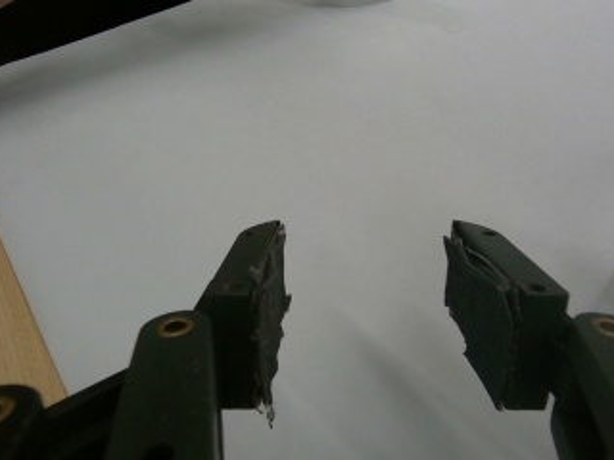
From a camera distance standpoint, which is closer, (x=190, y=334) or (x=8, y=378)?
(x=190, y=334)

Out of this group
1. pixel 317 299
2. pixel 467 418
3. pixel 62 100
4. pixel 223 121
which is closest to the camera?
pixel 467 418

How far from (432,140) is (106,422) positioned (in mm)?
196

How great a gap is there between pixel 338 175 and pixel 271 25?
203 mm

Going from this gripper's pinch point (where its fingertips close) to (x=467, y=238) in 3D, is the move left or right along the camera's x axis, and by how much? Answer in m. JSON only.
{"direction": "right", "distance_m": 0.019}

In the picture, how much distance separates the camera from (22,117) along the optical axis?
0.292m

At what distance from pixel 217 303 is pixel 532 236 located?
0.144 m

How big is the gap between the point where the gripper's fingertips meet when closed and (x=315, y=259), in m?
0.064

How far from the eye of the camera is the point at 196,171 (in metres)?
0.225

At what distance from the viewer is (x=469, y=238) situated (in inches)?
3.48

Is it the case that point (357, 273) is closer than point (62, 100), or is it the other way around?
point (357, 273)

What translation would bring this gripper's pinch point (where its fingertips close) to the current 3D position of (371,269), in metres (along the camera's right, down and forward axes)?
(0.011, 0.009, 0.055)

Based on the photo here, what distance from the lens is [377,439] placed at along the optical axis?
124 millimetres

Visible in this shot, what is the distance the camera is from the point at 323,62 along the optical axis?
291mm

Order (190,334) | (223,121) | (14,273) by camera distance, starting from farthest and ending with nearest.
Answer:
(223,121)
(14,273)
(190,334)

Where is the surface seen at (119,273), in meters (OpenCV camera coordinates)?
(-0.080, 0.019, 0.184)

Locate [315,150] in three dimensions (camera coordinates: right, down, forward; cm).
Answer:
(0.5, -4.3, 22.5)

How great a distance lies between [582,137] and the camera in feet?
0.667

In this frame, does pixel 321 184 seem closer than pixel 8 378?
No

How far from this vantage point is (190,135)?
0.249 meters

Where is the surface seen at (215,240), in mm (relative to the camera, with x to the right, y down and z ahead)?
(-40, 5, 189)

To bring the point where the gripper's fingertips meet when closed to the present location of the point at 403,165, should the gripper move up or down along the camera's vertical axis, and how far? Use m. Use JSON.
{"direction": "up", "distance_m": 0.039}

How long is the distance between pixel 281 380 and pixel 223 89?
0.682ft

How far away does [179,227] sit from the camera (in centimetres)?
19.8

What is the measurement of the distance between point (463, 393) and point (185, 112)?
0.743ft

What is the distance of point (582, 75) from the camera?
0.241m

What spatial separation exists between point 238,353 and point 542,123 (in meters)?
0.212
